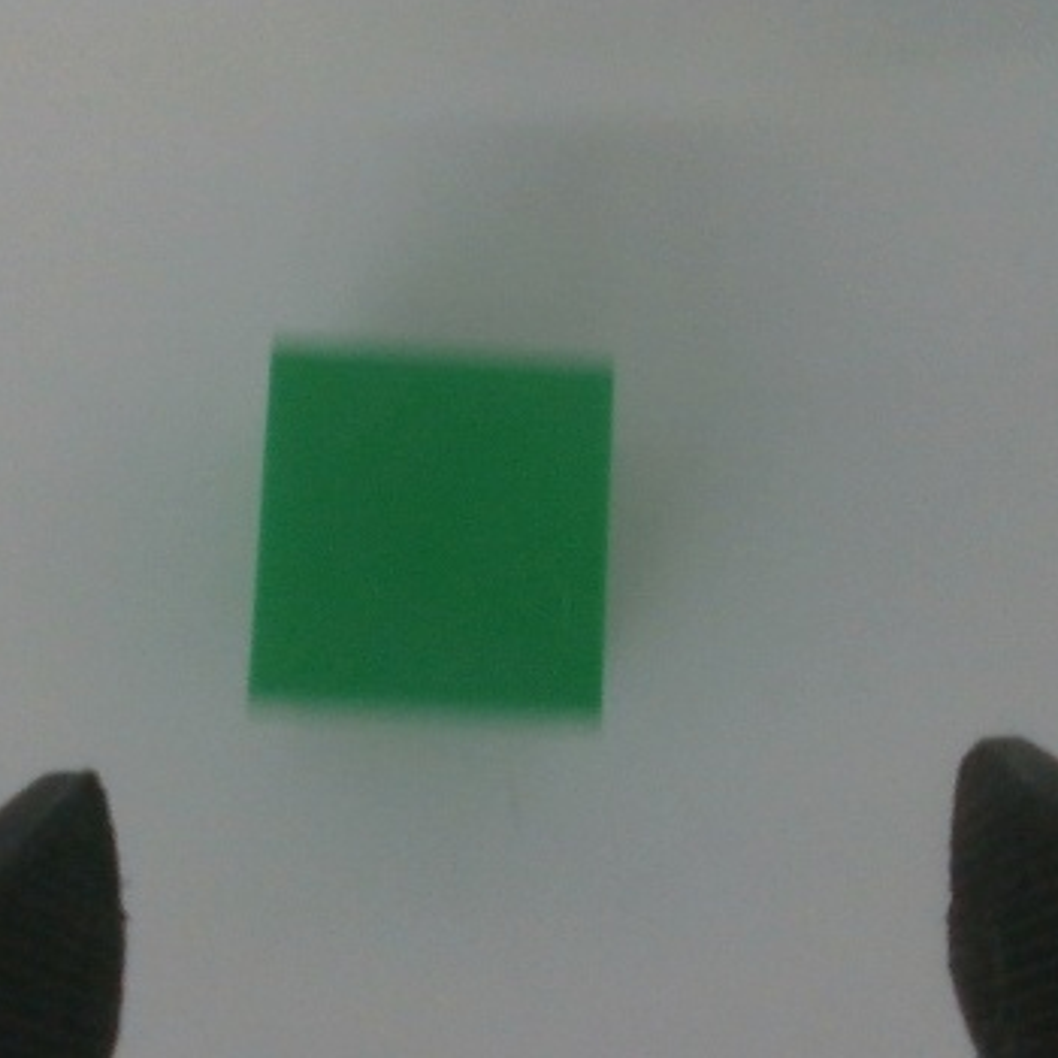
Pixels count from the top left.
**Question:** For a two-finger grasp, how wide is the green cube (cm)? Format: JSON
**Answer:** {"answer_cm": 4.8}

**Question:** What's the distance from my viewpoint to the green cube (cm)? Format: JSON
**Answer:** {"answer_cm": 19.4}

